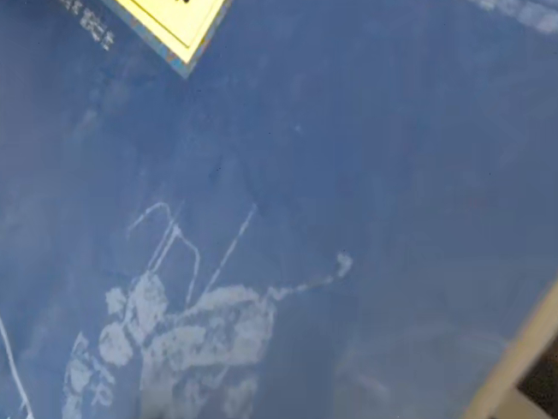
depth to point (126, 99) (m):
0.135
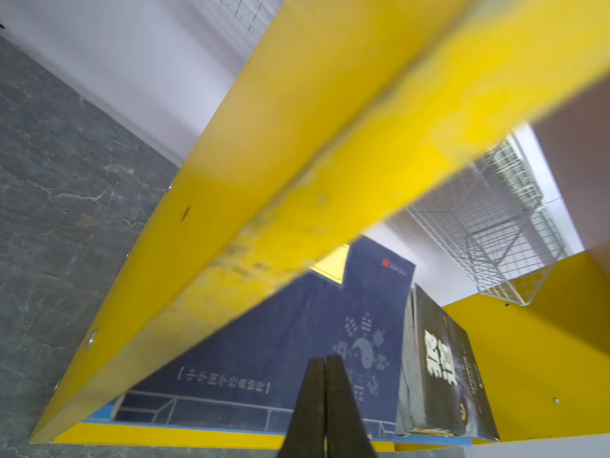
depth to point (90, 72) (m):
0.391
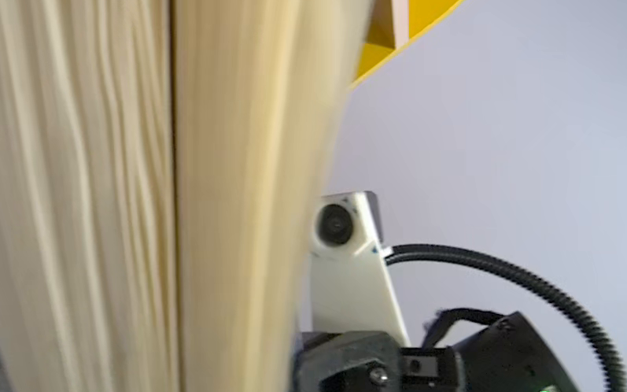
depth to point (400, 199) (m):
0.833
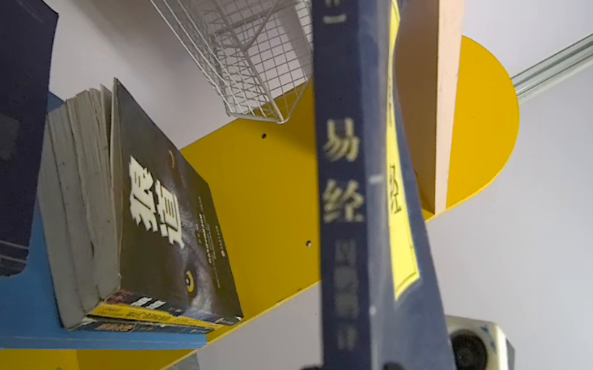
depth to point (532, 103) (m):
0.884
